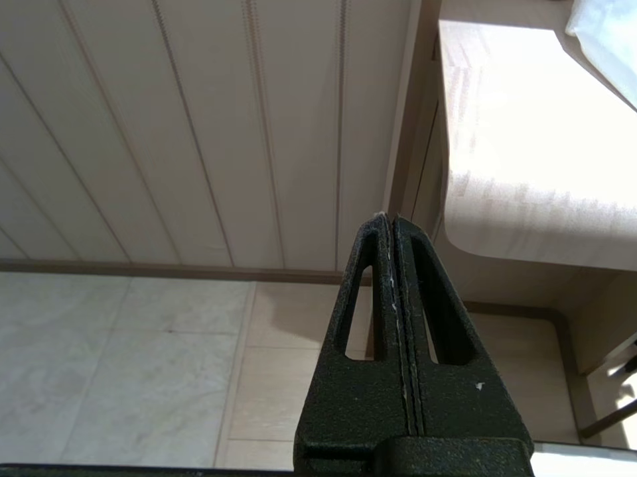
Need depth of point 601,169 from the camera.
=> roughly 25.2 cm
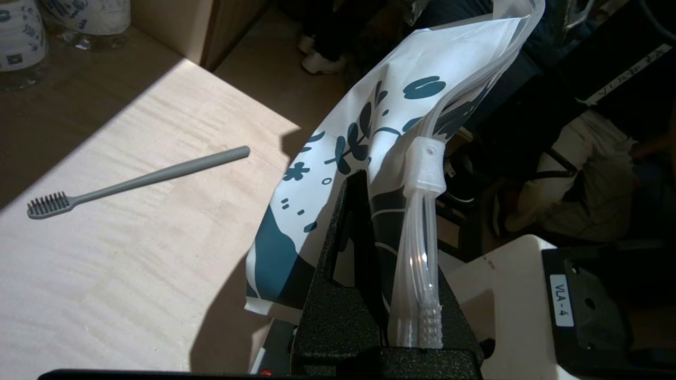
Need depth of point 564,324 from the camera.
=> roughly 23.3 cm
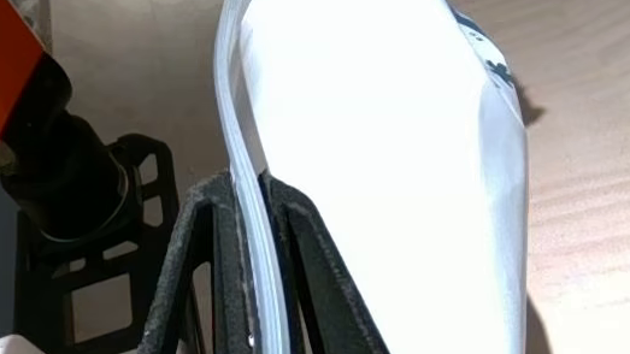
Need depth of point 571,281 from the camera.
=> roughly 38.7 cm
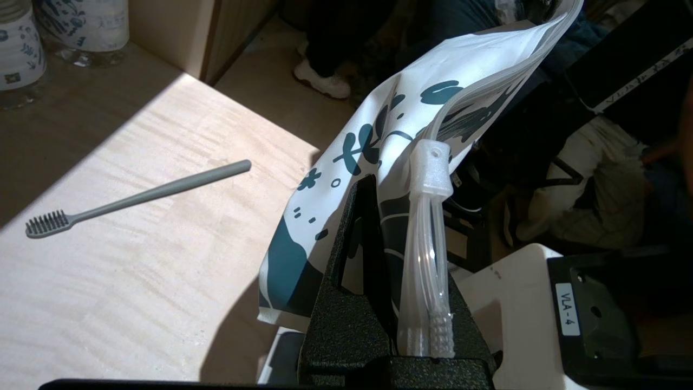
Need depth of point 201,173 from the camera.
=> roughly 32.6 cm
